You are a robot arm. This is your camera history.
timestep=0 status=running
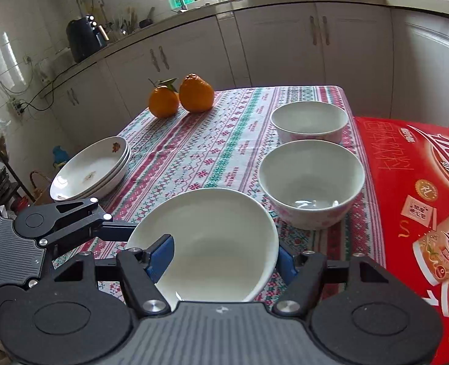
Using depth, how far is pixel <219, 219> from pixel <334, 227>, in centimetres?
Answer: 12.8 centimetres
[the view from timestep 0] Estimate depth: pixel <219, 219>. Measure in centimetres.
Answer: 16.7 centimetres
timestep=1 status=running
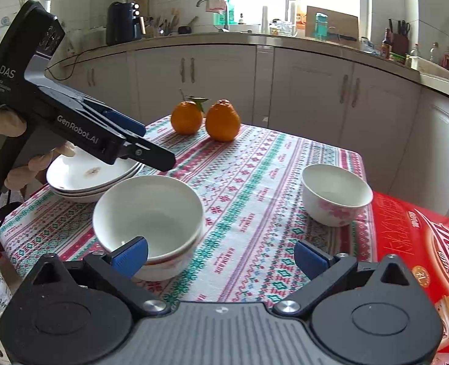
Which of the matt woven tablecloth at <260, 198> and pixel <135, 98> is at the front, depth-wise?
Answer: the matt woven tablecloth at <260, 198>
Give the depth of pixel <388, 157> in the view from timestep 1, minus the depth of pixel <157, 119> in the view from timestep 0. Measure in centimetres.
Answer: 39.0 centimetres
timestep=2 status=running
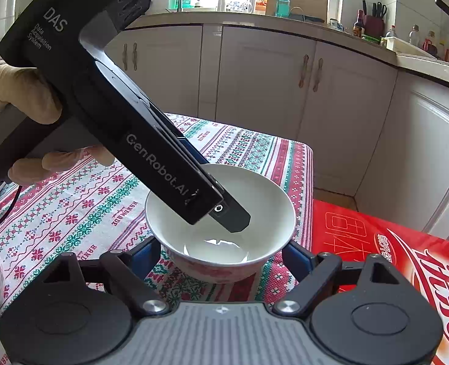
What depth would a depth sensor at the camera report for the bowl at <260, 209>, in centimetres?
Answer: 18.0 centimetres
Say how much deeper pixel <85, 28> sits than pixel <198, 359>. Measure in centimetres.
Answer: 3.6 centimetres
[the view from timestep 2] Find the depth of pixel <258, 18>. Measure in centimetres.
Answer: 69.7 centimetres
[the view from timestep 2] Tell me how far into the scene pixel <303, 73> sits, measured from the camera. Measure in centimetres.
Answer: 80.3 centimetres
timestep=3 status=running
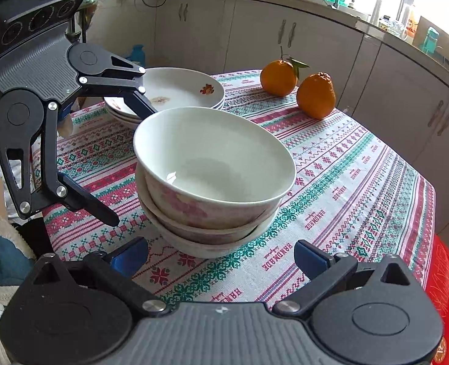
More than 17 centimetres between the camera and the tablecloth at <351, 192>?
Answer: yes
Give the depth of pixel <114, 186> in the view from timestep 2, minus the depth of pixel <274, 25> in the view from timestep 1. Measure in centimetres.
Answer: -91.9 centimetres
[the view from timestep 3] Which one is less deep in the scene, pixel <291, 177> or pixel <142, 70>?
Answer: pixel <291, 177>
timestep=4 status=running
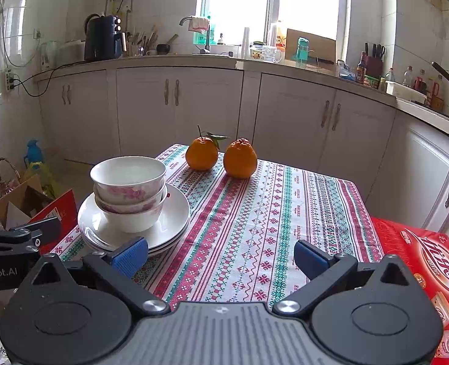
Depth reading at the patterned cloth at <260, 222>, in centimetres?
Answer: 41.1 centimetres
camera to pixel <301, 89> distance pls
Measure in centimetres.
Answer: 100.6 centimetres
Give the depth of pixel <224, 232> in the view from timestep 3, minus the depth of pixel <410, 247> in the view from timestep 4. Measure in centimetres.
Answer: -24.3 centimetres
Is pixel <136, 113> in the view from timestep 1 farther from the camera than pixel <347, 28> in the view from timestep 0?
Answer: yes
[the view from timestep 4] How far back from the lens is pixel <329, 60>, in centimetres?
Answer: 123.8 centimetres
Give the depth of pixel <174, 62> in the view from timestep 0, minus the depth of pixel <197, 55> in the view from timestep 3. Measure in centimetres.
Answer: -33.9 centimetres
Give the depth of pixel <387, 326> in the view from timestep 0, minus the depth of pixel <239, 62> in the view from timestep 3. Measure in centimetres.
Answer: -119.5 centimetres
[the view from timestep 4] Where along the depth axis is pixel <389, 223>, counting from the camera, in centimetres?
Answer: 45.0 centimetres
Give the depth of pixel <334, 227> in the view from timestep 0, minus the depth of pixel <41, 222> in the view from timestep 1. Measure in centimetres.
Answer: -5.7 centimetres
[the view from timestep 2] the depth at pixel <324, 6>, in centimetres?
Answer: 91.9 centimetres
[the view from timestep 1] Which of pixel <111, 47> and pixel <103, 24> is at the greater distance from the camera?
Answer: pixel <103, 24>
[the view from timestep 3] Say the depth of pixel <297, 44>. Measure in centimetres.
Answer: 93.9 centimetres
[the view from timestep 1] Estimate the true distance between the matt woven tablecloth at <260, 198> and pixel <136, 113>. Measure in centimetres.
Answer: 132.2 centimetres
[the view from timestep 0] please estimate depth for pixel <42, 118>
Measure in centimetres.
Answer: 140.9 centimetres
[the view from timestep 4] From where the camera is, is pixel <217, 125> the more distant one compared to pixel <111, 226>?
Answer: yes
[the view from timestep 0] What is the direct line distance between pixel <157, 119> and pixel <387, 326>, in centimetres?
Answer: 59.8 centimetres
